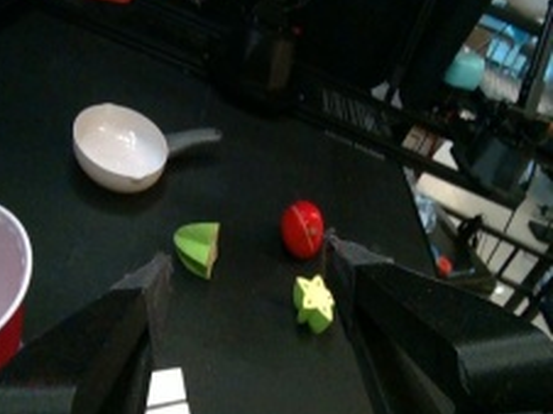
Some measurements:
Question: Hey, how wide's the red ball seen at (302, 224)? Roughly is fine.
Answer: approx. 50 mm

